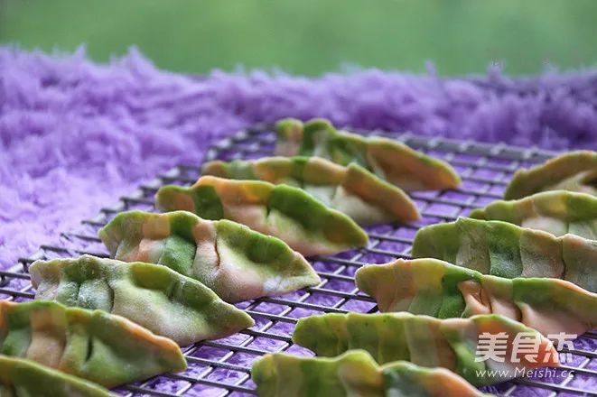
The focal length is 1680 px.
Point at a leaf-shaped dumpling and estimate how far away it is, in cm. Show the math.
Position in the image: (424, 341)
Endpoints: (294, 328), (556, 355)
Span in pixels = √((556 - 294)² + (355 - 328)²) = 263 px
True span ≈ 8.5 cm
Depth = focal length × true span / span in pixels = 1680 × 8.5 / 263 = 54.3 cm
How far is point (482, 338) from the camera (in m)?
0.541
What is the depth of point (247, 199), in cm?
65.6
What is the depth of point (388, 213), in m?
0.685
